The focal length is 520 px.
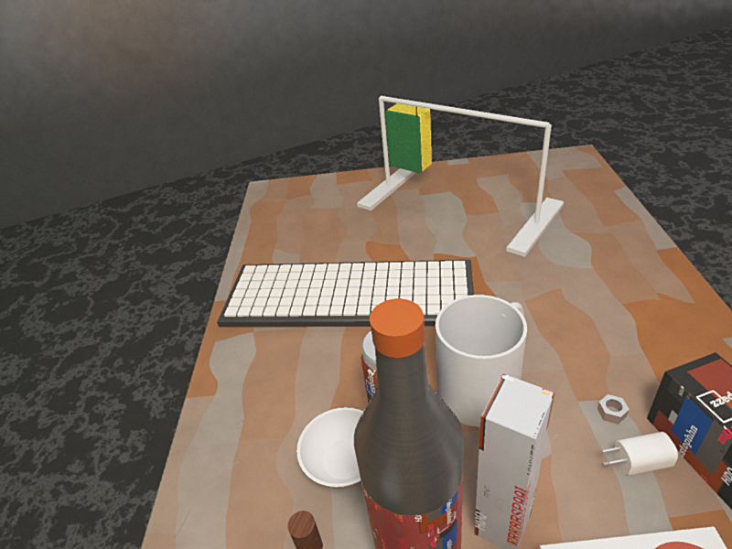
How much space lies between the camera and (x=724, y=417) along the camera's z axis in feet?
1.522

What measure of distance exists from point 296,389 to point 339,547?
0.200 m

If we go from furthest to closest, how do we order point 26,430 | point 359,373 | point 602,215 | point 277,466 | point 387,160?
point 26,430
point 387,160
point 602,215
point 359,373
point 277,466

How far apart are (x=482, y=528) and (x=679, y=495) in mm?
194

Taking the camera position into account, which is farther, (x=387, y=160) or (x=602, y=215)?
(x=387, y=160)

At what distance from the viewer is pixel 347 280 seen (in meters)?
0.766

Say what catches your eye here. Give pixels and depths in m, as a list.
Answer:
- sponge (409, 137): 0.892 m
- plug (643, 454): 0.496 m
- cylinder (305, 531): 0.458 m
- nut (616, 404): 0.569 m

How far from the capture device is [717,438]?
0.468m

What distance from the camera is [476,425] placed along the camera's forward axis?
1.878 ft

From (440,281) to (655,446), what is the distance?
338 mm

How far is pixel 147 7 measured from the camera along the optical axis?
7.080 ft

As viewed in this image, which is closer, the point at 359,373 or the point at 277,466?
the point at 277,466

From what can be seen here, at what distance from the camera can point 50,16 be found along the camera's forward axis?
204.8cm

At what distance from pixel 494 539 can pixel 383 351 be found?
0.286m

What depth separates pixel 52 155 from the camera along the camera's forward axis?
7.613ft

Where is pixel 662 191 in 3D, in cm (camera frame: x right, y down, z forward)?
(118.0, -32.9, 207.1)

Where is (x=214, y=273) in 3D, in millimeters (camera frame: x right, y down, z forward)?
(-571, -5, 1966)

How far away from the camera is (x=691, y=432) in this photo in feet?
1.636
